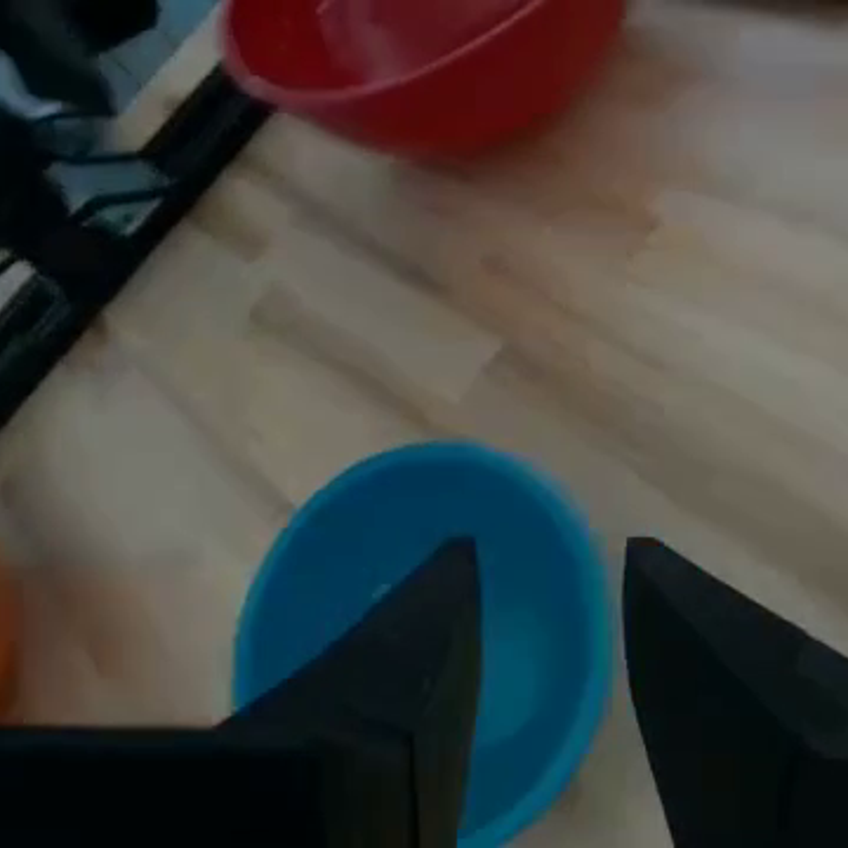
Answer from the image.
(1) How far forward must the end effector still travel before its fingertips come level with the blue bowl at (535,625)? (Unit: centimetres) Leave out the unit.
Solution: 15.9
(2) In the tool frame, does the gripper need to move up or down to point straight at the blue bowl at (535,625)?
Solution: down
